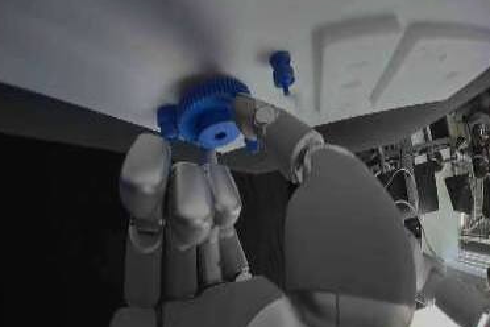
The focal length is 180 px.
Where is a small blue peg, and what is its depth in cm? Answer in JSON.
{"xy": [282, 65], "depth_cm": 10.1}
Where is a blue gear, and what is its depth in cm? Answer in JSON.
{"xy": [211, 116], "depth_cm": 12.4}
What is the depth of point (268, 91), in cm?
14.5
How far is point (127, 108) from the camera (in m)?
0.120
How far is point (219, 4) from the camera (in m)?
0.065
